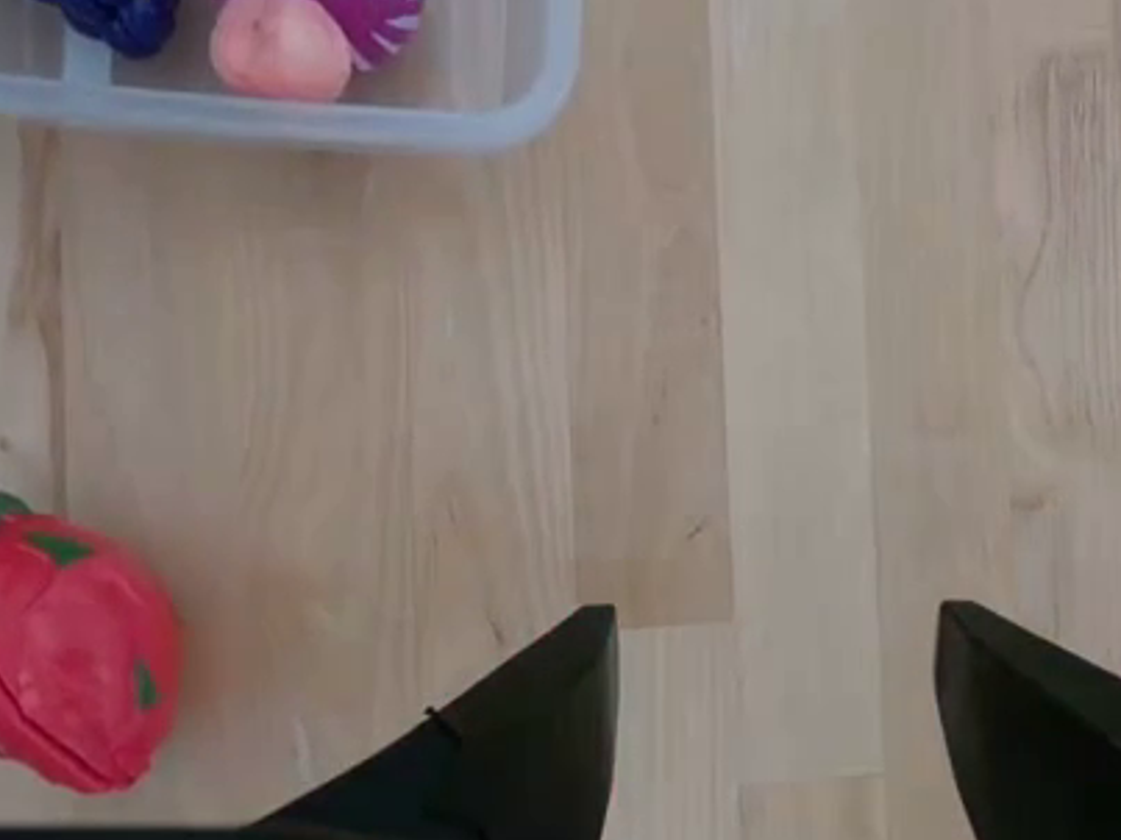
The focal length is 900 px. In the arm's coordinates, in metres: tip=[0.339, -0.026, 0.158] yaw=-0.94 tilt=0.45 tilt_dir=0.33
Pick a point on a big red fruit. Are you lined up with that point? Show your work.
Big red fruit: at (51, 621)
Where the gripper would land: (644, 582)
Error right in the image ~ -0.143 m
Error up in the image ~ -0.007 m
Image right, in the arm's axes = (cos(yaw), sin(yaw)) = (cos(-0.94), sin(-0.94)) = (0.590, -0.808)
Image up, in the arm's axes = (-sin(yaw), cos(yaw)) = (0.808, 0.590)
Move = error right * image right + error up * image up = -0.143 * (0.590, -0.808) + (-0.007) * (0.808, 0.590) = (-0.090, 0.111) m
Target = tip + move = (0.339, -0.026) + (-0.090, 0.111) = (0.249, 0.085) m
Distance to move = sqrt((-0.090)**2 + 0.111**2) = 0.143 m
Lined up (within 0.02 m)? 0.143 >= 0.02, so no
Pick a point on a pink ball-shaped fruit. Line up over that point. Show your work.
Pink ball-shaped fruit: at (279, 48)
Where the gripper would land: (644, 582)
Error right in the image ~ -0.095 m
Error up in the image ~ 0.130 m
Image right, in the arm's axes = (cos(yaw), sin(yaw)) = (cos(-0.94), sin(-0.94)) = (0.590, -0.808)
Image up, in the arm's axes = (-sin(yaw), cos(yaw)) = (0.808, 0.590)
Move = error right * image right + error up * image up = -0.095 * (0.590, -0.808) + 0.130 * (0.808, 0.590) = (0.049, 0.153) m
Target = tip + move = (0.339, -0.026) + (0.049, 0.153) = (0.388, 0.127) m
Distance to move = sqrt(0.049**2 + 0.153**2) = 0.161 m
Lined up already (within 0.02 m)? 0.161 >= 0.02, so no
